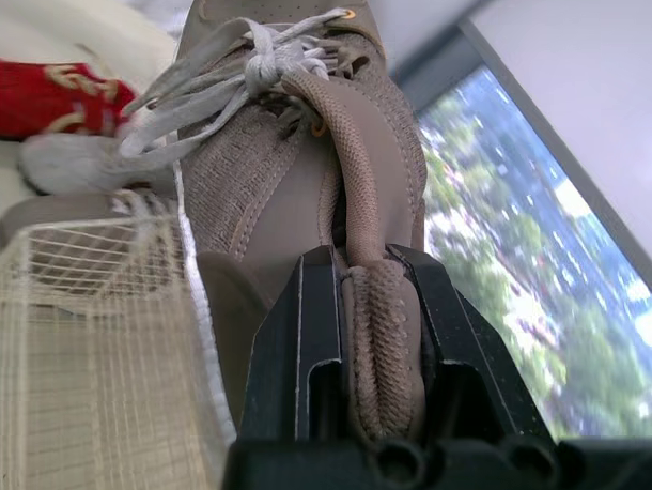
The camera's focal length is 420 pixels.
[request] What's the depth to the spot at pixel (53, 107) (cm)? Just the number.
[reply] 37.1
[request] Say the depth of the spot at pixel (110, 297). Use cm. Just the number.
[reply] 33.4
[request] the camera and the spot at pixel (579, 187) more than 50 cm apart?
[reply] yes
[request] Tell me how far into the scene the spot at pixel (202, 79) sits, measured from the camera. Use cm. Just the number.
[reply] 15.0
